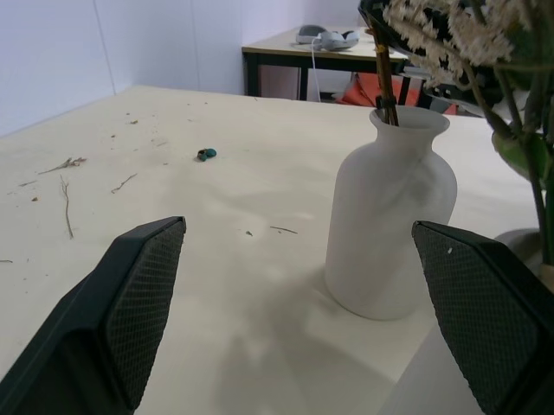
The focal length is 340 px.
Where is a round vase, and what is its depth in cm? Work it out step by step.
Pixel: (389, 223)
Edges: (333, 203), (446, 221)
Apparent span = √((446 - 333)² + (221 - 203)²) = 114 px
True span ≈ 7.4 cm
Distance = focal length × true span / apparent span = 340 × 7.4 / 114 = 22.1 cm
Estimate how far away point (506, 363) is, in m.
0.064
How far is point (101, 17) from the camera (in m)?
0.681
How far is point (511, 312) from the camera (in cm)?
6.4
